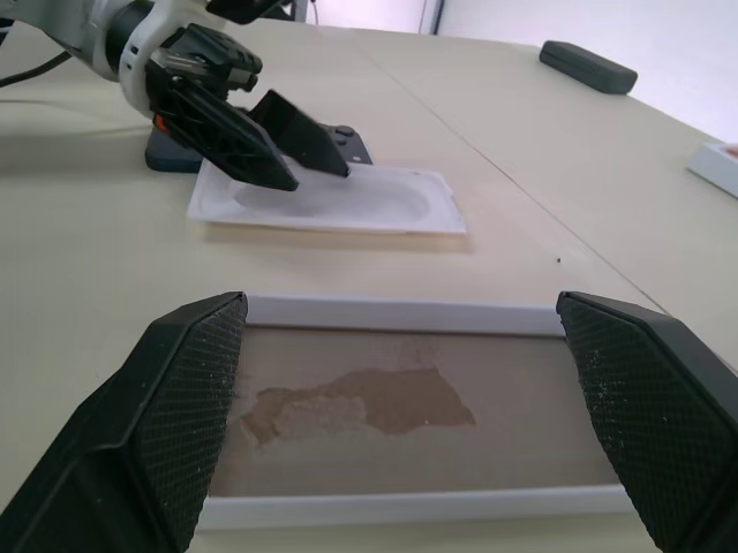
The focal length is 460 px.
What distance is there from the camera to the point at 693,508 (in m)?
0.061

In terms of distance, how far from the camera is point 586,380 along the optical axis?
9.0 cm

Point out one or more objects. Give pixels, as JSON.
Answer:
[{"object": "phone", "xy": [186, 156]}]

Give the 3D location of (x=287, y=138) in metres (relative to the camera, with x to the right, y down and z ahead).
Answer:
(-0.051, -0.090, 0.304)

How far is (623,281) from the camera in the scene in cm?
29.5

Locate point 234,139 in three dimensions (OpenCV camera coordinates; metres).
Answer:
(-0.068, -0.071, 0.240)

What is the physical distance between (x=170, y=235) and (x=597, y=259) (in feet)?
0.897

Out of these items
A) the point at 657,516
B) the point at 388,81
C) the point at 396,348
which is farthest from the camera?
the point at 388,81

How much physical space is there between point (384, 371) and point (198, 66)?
19.2 cm

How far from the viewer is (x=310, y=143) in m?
0.306

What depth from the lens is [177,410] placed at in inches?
2.56

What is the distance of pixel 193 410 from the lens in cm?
7.0

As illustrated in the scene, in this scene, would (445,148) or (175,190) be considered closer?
(175,190)

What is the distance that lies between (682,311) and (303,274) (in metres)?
0.231

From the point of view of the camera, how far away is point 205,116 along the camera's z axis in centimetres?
23.6

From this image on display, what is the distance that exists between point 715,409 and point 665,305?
26.3 cm

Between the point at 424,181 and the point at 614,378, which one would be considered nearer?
the point at 614,378

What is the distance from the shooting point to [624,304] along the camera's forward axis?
86 millimetres
